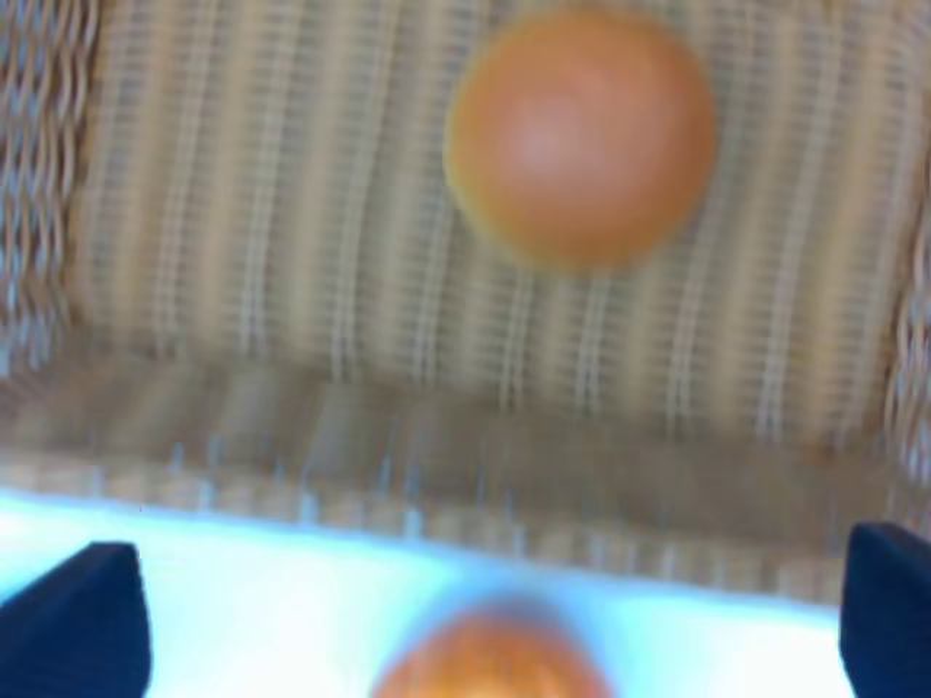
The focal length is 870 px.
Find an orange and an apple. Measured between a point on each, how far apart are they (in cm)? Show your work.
Orange: pixel (488, 668), depth ≈ 22.8 cm
Apple: pixel (582, 134), depth ≈ 20.7 cm
Offset across the image ≈ 13.5 cm
Depth offset = 22.8 − 20.7 = 2.1 cm
Straight-line distance = √(offset across the image² + depth offset²) = √(13.5² + 2.1²) = 13.7 cm
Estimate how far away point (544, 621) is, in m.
0.275
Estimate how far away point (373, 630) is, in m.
0.276
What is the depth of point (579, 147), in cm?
20.8
